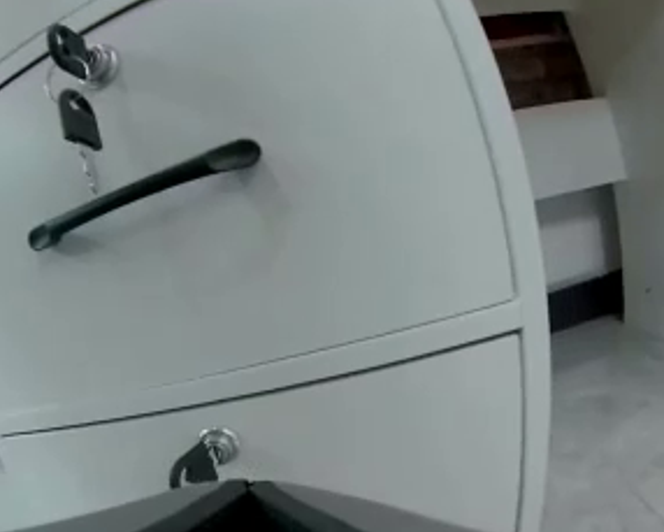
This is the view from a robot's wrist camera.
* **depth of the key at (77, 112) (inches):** 4
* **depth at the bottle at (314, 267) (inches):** not in this picture
